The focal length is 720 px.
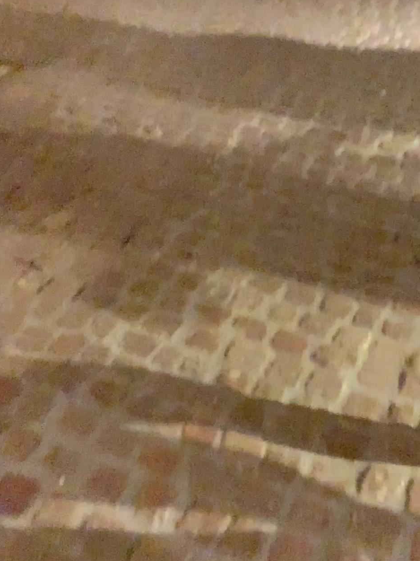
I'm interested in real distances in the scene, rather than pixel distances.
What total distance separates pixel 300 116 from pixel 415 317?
138 cm

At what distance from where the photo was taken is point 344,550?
1.42 metres

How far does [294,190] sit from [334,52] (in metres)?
1.58

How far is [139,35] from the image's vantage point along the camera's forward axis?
13.0 ft

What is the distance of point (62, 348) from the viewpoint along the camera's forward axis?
189cm

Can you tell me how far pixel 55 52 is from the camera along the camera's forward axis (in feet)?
12.2

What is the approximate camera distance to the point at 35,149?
9.23ft

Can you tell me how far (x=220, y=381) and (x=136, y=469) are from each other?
34cm

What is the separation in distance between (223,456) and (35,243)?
1.02 m

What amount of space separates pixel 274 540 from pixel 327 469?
0.75ft

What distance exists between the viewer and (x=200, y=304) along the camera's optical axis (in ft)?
6.79

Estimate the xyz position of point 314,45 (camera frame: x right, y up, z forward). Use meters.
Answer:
(0.57, 1.28, 3.94)

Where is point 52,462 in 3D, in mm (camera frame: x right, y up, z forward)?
(-346, -399, 1572)

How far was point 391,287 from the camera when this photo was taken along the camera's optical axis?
7.10 ft

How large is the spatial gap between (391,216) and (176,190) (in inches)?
30.0

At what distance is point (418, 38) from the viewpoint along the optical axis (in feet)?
13.5

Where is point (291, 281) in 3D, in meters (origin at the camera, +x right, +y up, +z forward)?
(0.24, 0.00, 2.17)

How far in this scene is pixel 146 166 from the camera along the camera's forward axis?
8.92ft
